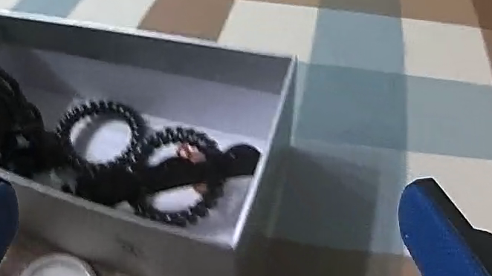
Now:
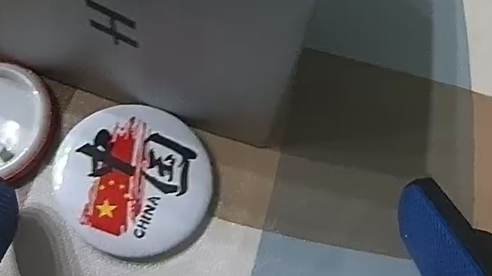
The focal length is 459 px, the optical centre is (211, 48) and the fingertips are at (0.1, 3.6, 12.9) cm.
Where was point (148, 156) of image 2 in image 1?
out of view
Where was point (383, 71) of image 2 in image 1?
[328, 250]
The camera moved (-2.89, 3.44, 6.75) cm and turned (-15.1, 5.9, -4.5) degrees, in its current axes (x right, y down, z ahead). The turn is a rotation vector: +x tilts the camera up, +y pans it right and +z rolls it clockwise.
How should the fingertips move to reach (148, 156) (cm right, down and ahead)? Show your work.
Match in image 1: out of view, so can't triangulate
Depth ≈ 11.8 cm
Right of the camera = (x − centre x) × depth ÷ focal length = (148 − 211) × 11.8 ÷ 459 = -1.6 cm
Down from the camera = (y − centre y) × depth ÷ focal length = (156 − 48) × 11.8 ÷ 459 = 2.8 cm
From the fingertips = (right, down, depth) − fingertips = (-1.6, 2.8, 11.8) − (0.1, 3.6, 12.9) = (-1.7, -0.8, -1.1) cm
Would closing now pinch that exact spot? maybe
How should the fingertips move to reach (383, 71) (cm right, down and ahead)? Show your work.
Match in image 1: (328, 250)
Lens distortion: significant, but it mostly cancels in the depth
With the camera's turn undone = (328, 250) rotated by (15.1, -5.9, 4.5) degrees = (262, 121)
Disparity in x = 262 − 383 = -121 px
Pixels from centre = 262 − 211 = 51 px
Depth = (focal length × move right − pixels from centre × move ahead) ÷ disparity = (459 × (-2.89) − 51 × 6.75) ÷ (-121) = (-1326.51 − 344.25) ÷ (-121) = -1670.76 ÷ (-121) = 13.8 cm
Right of the camera ≈ 5.4 cm
Down from the camera ≈ 0.7 cm
From the fingertips = (right, down, depth) − fingertips = (5.4, 0.7, 13.8) − (0.1, 3.6, 12.9) = (5.3, -2.9, 0.9) cm
Would closing now pinch that exact spot? no
